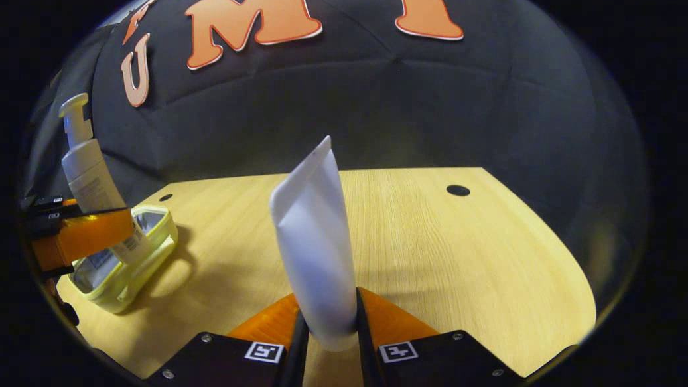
camera depth of the light wooden table seen at <433, 251> = 0.264m
the spot at pixel <245, 258> depth (from camera) = 0.270m
the spot at pixel <312, 124> depth from viewpoint = 0.459m
the spot at pixel <464, 83> camera distance = 0.361m
the spot at pixel <234, 209> distance to camera = 0.396m
the spot at pixel <200, 68> camera distance = 0.348m
